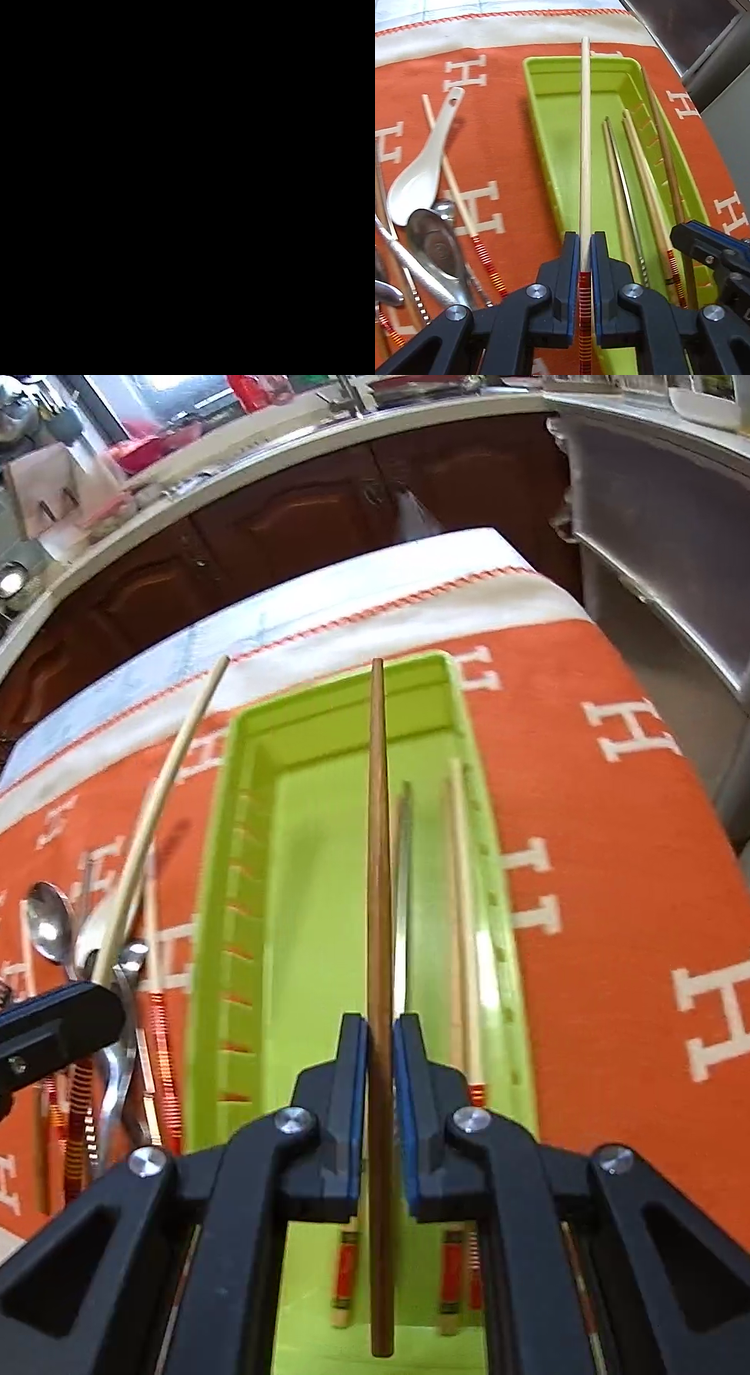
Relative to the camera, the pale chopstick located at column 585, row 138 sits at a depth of 0.142 m.
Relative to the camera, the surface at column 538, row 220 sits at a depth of 0.216 m.
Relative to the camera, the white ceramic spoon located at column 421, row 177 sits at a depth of 0.197 m.
